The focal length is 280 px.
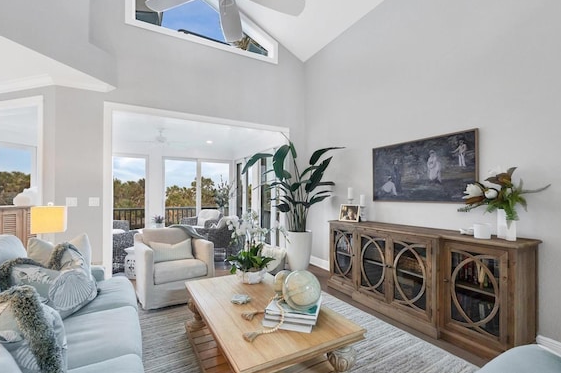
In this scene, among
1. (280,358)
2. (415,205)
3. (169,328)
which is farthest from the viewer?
(415,205)

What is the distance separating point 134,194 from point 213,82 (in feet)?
14.2

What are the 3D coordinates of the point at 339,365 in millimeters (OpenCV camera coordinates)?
(329, 997, 1510)

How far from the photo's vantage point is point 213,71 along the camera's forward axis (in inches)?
164

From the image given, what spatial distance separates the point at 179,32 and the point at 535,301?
492 cm

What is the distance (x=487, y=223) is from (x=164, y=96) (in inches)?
156

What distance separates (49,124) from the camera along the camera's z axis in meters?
3.21

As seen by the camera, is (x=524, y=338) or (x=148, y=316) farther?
(x=148, y=316)

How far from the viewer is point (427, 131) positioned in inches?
118

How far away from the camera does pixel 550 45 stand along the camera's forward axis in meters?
2.15

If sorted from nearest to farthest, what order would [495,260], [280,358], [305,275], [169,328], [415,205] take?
[280,358], [305,275], [495,260], [169,328], [415,205]

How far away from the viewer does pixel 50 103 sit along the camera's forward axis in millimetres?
3205

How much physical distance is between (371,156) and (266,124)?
6.05 feet

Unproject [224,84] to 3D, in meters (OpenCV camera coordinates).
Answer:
(-0.85, -1.55, 4.23)

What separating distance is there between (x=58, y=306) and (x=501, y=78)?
150 inches

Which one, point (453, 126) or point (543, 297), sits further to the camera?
point (453, 126)

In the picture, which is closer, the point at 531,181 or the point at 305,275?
the point at 305,275

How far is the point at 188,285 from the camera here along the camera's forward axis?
7.71 feet

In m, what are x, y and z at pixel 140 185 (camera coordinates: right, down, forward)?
(-3.58, -0.02, 7.04)

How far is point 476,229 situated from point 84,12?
174 inches

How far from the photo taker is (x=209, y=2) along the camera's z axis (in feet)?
14.4

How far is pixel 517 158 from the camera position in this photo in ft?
7.56

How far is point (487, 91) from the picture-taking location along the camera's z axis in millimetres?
2511
